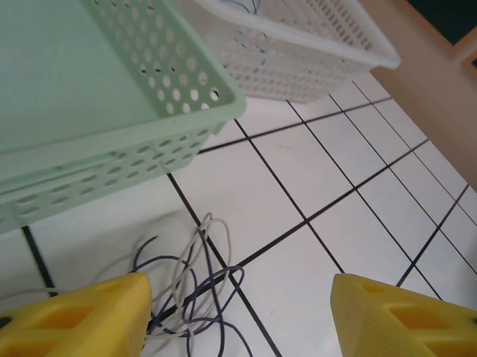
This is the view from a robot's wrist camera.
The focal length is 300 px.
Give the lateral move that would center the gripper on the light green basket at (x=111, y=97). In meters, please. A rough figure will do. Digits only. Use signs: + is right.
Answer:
-0.11
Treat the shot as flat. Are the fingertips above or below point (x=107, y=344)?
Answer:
above
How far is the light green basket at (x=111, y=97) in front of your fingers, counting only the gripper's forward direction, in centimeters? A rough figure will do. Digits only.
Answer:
18
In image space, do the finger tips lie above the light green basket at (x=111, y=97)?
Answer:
no
